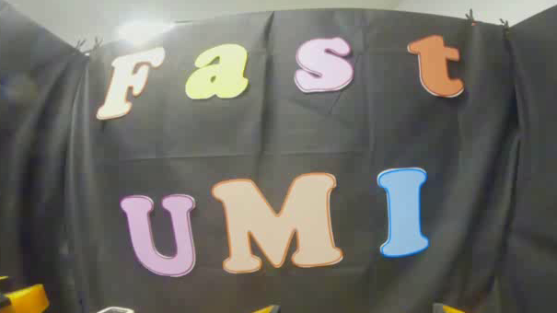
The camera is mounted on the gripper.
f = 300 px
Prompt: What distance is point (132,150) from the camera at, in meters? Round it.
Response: The camera is 0.93m from point (132,150).

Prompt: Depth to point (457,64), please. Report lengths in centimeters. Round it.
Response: Approximately 91cm.

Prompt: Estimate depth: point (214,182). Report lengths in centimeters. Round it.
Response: Close to 89cm.

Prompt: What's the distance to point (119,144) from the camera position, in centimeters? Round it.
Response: 94cm or so.

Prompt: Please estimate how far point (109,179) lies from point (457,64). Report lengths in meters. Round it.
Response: 1.33m

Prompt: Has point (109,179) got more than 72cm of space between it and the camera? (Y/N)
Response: Y

